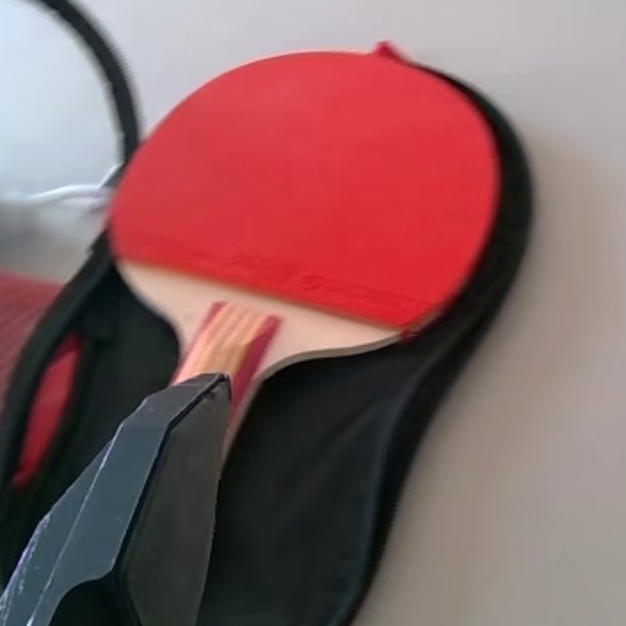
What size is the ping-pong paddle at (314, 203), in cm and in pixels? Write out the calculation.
Real size ≈ 16.2 cm
Opposite edges: (130, 284), (487, 129)
Size in pixels = sqrt((487 - 130)^2 + (284 - 129)^2) = 389 px
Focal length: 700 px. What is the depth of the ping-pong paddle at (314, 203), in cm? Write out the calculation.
Depth = focal length * real size / size in pixels = 700 * 16.2 / 389 = 29.2 cm
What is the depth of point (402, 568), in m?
0.209
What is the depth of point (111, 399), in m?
0.252
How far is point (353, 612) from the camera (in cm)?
20.2
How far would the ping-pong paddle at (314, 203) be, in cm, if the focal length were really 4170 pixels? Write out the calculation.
Depth = focal length * real size / size in pixels = 4170 * 16.2 / 389 = 173.7 cm
